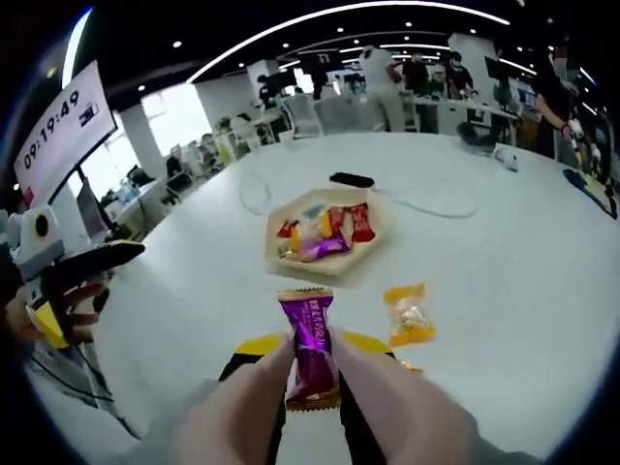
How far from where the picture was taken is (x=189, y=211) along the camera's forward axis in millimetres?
615

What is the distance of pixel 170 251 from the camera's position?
449mm

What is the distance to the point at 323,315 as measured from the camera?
128mm

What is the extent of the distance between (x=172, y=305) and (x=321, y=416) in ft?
1.028

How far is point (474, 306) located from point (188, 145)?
5204 mm

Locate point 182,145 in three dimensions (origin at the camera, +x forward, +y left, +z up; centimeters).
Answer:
(395.4, 326.4, 234.8)

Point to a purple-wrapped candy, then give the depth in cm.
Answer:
[310, 341], 11.4 cm

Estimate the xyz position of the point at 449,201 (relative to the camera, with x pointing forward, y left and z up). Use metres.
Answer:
(0.337, -0.268, 0.075)

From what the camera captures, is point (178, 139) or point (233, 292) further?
point (178, 139)

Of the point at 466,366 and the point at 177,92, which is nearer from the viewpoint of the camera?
the point at 466,366

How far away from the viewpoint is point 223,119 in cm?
339.2

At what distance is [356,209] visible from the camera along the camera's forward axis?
0.354 meters

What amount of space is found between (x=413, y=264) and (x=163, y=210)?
2.314m

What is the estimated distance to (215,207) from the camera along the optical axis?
567 millimetres

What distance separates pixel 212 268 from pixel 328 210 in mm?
246

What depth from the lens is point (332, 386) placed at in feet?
0.316

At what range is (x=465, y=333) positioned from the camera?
0.545ft

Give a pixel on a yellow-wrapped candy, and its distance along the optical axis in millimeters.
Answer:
(407,314), 196 millimeters

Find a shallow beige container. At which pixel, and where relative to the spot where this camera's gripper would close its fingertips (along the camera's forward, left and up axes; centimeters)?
[274, 254], offset (19.0, 7.2, 3.3)

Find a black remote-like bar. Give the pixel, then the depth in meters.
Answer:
[351, 179], 0.454 meters

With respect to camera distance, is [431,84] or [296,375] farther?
[431,84]

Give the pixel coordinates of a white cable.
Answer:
(442, 215)
